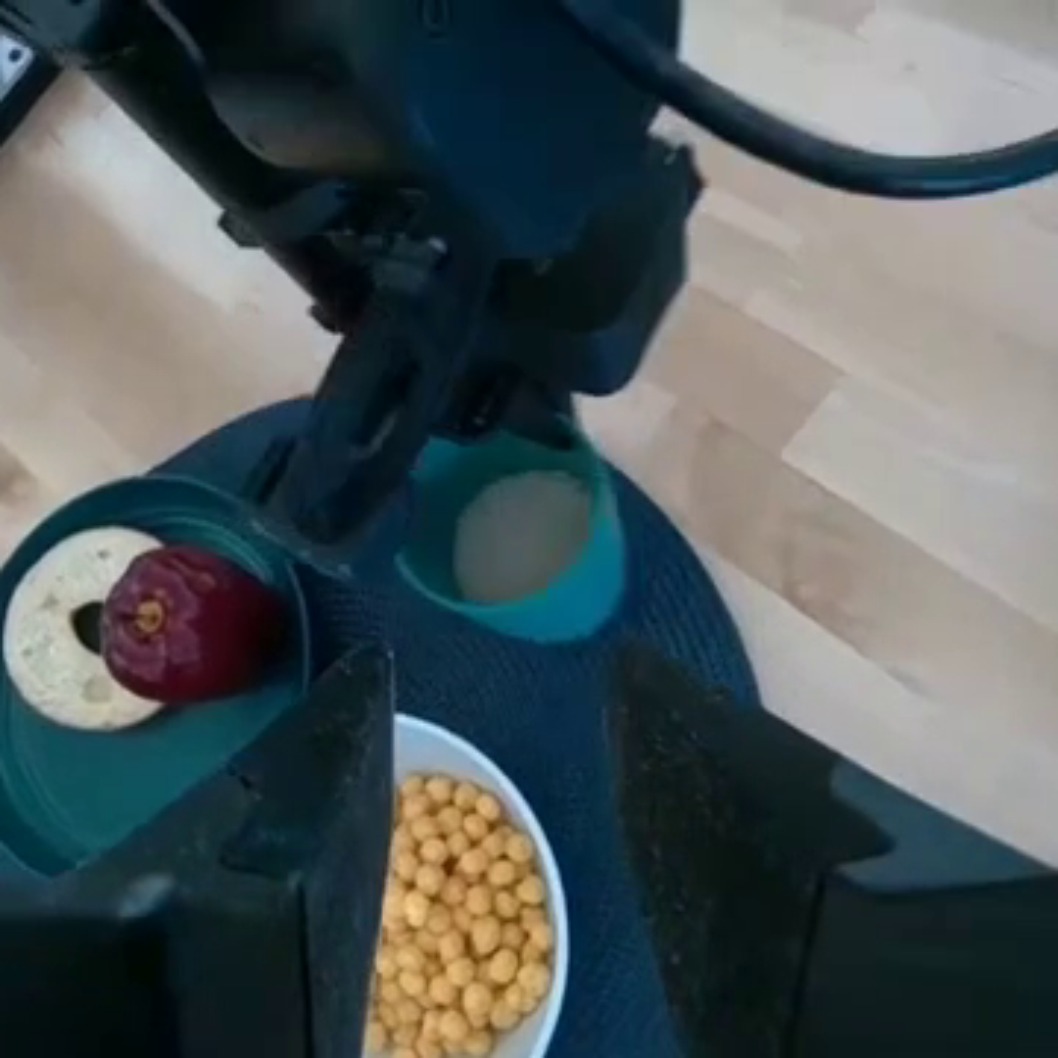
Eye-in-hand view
Query: Tell me if the red fruit would slide into a 10cm opening without touching the sides.
(A) No
(B) Yes
Result: B
Query: I'd like the distance from the camera to the red fruit.
(A) 27.9cm
(B) 40.4cm
(C) 58.3cm
Result: B
